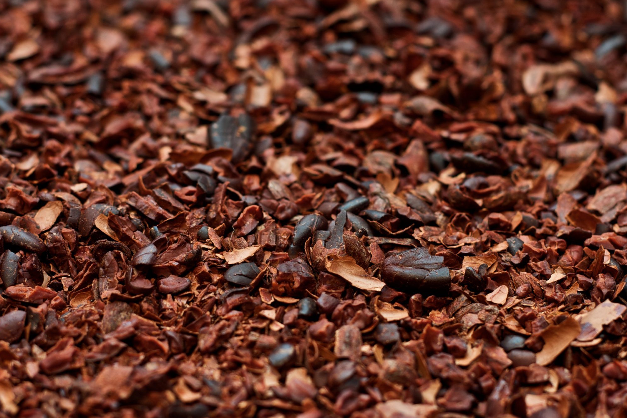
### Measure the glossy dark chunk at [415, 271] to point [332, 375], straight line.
1.5 inches

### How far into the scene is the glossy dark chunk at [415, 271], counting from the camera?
11.3 inches

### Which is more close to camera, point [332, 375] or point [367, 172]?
point [332, 375]

